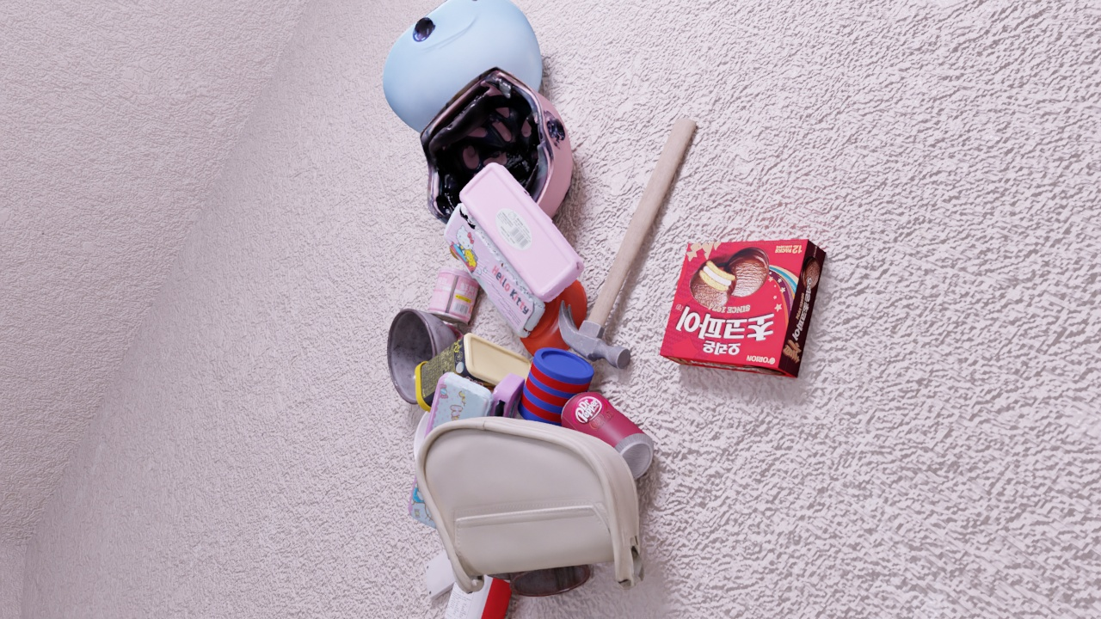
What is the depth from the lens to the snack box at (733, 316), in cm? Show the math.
Opposite edges: (671, 307), (814, 307)
Actual span across the view: about 15.1 cm
Apparent span = 814 - 671 = 143 px
Focal length: about 790 px
Depth = focal length * actual span / apparent span = 790 * 15.1 / 143 = 83.4 cm
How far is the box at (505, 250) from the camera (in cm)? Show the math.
Opposite edges: (464, 186), (552, 300)
Actual span across the view: about 19.0 cm
Apparent span = sqrt((552 - 464)^2 + (300 - 186)^2) = 144 px
Depth = focal length * actual span / apparent span = 790 * 19.0 / 144 = 104.2 cm
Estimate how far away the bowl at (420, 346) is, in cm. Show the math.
Opposite edges: (440, 319), (397, 391)
Actual span across the view: about 12.9 cm
Apparent span = sqrt((440 - 397)^2 + (391 - 319)^2) = 84 px
Depth = focal length * actual span / apparent span = 790 * 12.9 / 84 = 121.3 cm
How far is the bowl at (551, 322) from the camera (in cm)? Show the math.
Opposite edges: (580, 282), (530, 354)
Actual span across the view: about 11.9 cm
Apparent span = sqrt((580 - 530)^2 + (354 - 282)^2) = 88 px
Depth = focal length * actual span / apparent span = 790 * 11.9 / 88 = 106.8 cm
